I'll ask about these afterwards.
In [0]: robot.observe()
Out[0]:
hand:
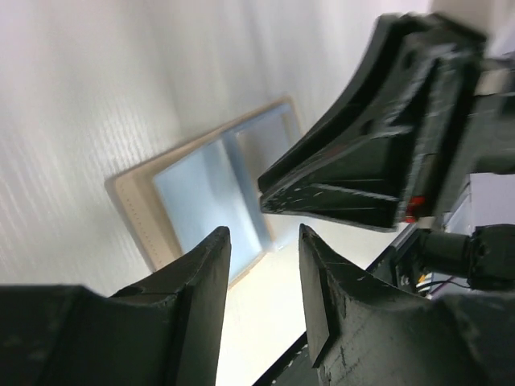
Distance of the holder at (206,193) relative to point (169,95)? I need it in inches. Around 2.5 in.
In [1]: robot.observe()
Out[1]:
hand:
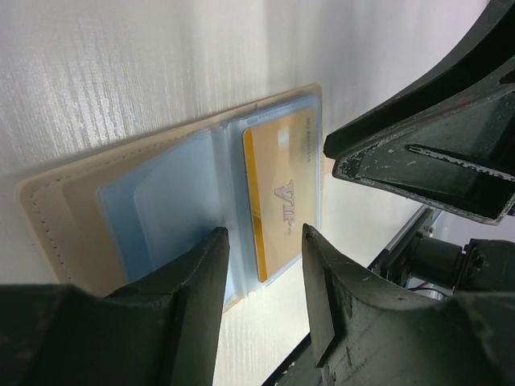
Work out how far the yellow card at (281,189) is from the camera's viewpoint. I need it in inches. Around 6.8 in.
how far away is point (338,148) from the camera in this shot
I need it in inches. Around 6.7 in.
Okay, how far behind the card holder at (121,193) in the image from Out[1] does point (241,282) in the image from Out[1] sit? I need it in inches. Around 2.5 in.
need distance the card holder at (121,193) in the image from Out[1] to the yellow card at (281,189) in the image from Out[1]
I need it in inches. Around 3.4 in.
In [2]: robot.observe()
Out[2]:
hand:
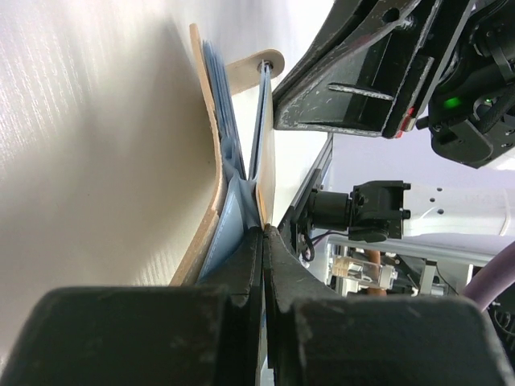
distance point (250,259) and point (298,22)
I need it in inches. Around 13.7 in.
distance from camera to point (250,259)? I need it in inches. Around 4.0 in.
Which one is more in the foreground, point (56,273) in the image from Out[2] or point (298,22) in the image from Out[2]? Point (56,273) in the image from Out[2].
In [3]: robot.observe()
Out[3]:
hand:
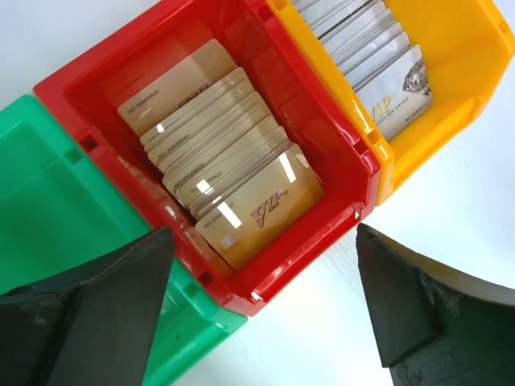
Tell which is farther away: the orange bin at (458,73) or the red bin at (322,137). The orange bin.
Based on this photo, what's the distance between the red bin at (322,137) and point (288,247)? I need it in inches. Around 3.0 in.
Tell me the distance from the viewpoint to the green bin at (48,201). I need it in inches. Around 8.5 in.
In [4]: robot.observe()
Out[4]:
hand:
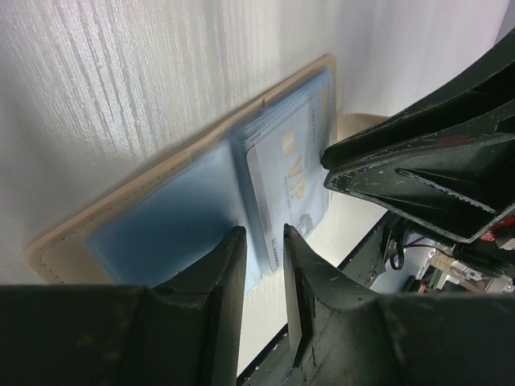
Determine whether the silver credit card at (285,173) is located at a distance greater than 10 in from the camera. Nope.
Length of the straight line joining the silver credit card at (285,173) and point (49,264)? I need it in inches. Around 4.1 in.
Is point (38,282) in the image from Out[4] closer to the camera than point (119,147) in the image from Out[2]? Yep.
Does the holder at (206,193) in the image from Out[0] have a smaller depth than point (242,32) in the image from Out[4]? Nope.
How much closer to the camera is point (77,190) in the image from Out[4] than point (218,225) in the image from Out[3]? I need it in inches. 5.1 in.
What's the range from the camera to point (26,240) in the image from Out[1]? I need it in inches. Around 3.6 in.
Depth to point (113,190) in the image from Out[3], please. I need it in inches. Around 6.2 in.
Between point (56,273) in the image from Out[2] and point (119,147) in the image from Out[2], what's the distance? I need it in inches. Around 2.0 in.
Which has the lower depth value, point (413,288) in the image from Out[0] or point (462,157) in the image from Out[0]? Point (462,157) in the image from Out[0].
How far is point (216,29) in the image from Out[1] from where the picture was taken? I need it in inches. Around 4.9 in.
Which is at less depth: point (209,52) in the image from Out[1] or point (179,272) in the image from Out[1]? Point (179,272) in the image from Out[1].
